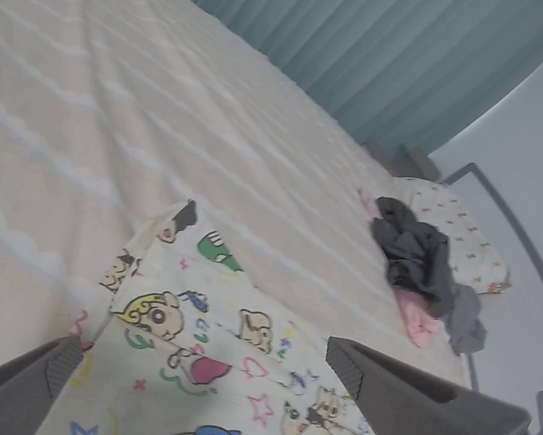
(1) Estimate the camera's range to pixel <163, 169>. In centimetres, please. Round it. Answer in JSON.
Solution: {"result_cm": 25}
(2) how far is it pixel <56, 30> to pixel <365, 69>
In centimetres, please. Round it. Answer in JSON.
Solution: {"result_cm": 148}
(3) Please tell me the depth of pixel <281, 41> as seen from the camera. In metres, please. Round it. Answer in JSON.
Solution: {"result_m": 1.23}
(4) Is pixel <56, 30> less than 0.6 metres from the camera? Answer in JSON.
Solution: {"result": true}
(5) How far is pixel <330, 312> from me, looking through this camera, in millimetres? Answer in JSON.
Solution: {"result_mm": 342}
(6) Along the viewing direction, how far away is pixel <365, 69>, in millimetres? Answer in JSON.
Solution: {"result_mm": 1337}
